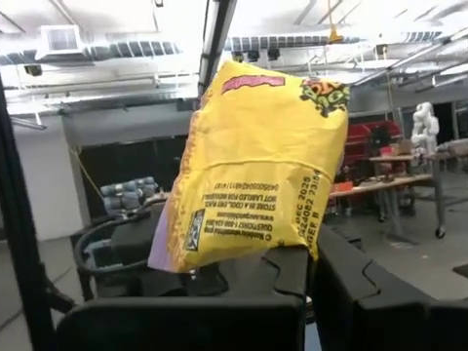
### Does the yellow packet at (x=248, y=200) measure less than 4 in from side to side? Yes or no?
yes

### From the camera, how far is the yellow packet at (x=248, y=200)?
0.090 m

